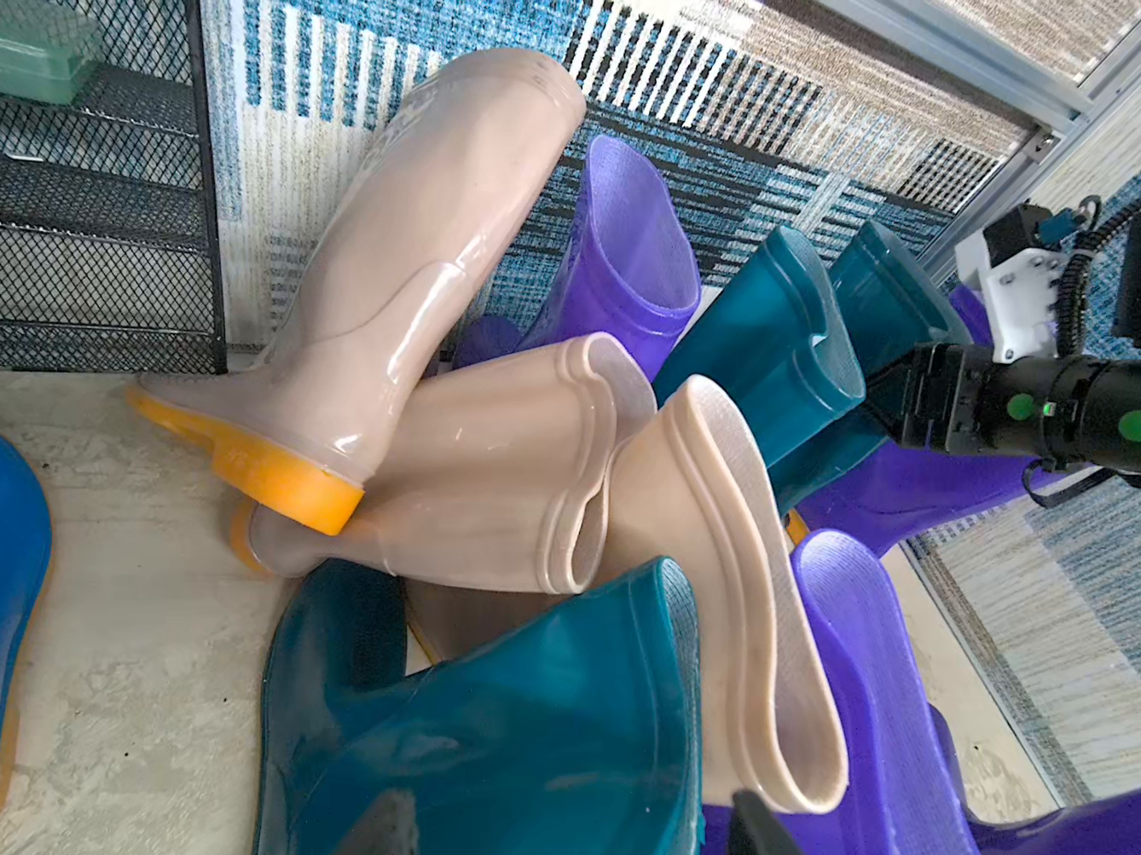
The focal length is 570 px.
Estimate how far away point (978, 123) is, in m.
0.596
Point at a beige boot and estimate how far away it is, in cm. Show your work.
Pixel: (297, 424)
Opposite edges: (221, 477), (558, 64)
Apparent span = √((558 − 221)² + (477 − 64)²) = 533 px
True span ≈ 27.4 cm
Depth = focal length × true span / apparent span = 570 × 27.4 / 533 = 29.3 cm
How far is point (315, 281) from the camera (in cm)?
32.0
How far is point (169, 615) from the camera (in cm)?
37.2
